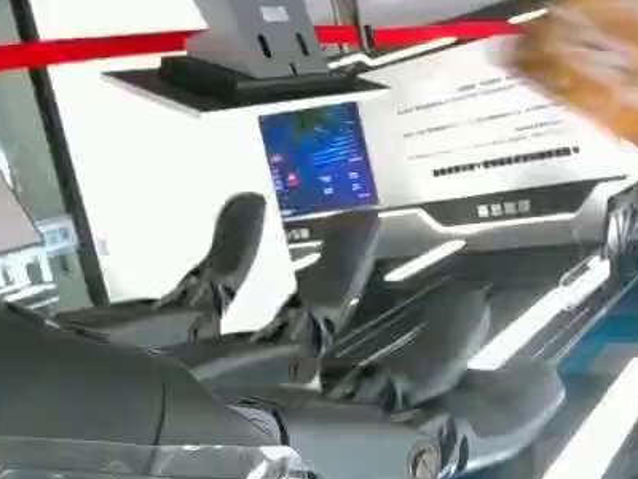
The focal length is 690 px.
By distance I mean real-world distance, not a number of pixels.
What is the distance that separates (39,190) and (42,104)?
19.64 inches

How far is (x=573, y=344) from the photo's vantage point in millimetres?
3679

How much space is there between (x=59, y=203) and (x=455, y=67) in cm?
449.2

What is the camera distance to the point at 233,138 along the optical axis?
12.136ft

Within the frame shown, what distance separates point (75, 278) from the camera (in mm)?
3799

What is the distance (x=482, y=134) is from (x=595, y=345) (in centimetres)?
360.5

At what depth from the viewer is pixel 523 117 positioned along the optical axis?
21.775ft

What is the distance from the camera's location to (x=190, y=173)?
11.658ft

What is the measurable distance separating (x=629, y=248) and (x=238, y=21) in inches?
164.55

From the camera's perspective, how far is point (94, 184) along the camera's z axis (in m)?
3.501

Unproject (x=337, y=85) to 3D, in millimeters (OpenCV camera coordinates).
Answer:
(39, -303, 1347)

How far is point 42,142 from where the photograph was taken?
12.131 feet

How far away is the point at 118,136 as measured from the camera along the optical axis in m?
3.329

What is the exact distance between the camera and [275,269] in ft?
12.465

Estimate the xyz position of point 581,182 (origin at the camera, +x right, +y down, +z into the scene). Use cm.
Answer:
(254.7, -54.8, 646.1)

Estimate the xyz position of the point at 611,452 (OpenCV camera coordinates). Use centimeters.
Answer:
(117.8, 85.7, 270.1)
